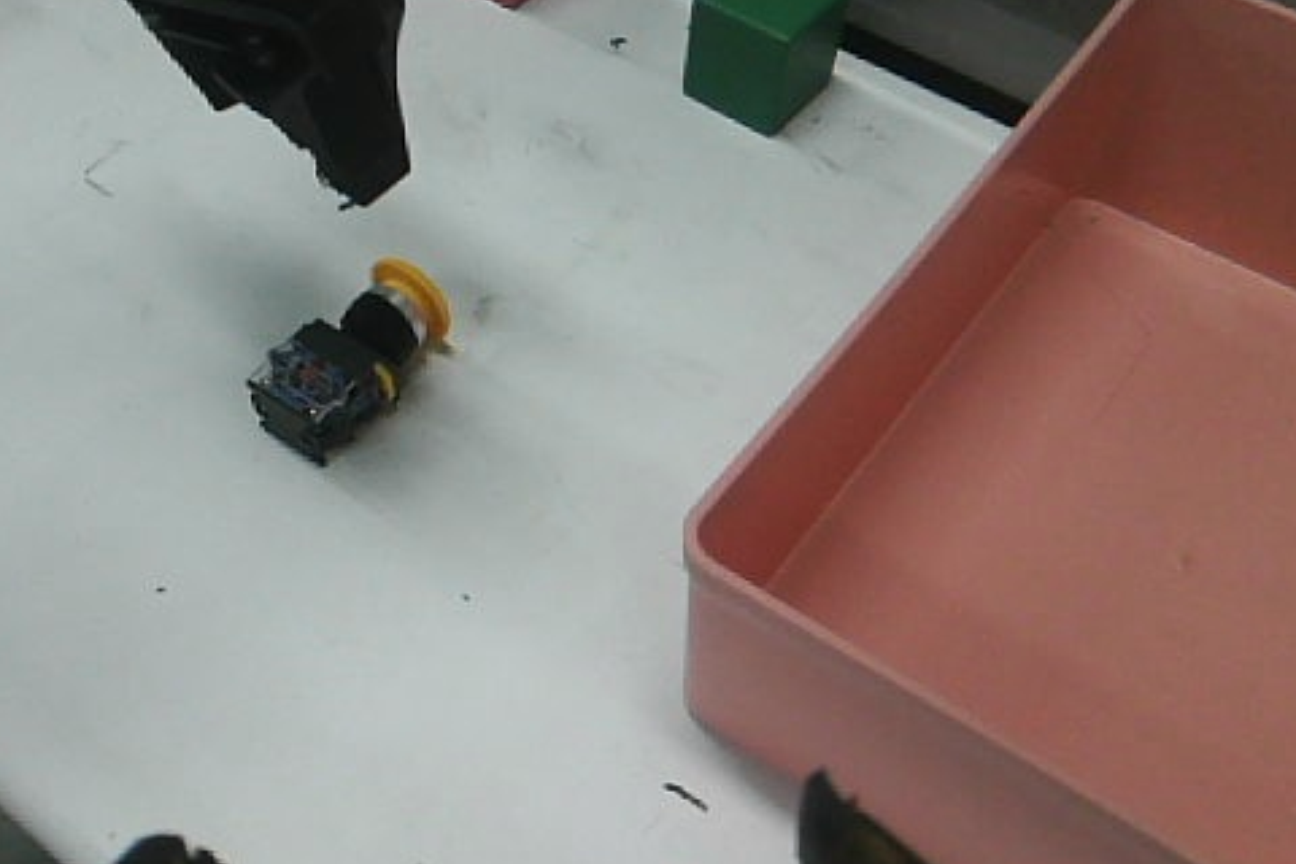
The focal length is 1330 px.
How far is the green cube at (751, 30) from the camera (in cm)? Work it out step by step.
Real size ~ 6.7 cm
Edge pixels: (694, 2), (829, 70)
Size in the image = sqrt((829 - 694)**2 + (70 - 2)**2) = 151 px
Distance = focal length * real size / size in the image = 1330 * 6.7 / 151 = 59.0 cm
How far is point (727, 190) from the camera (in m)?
0.562
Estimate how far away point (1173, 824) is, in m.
0.408
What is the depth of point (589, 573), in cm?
46.4
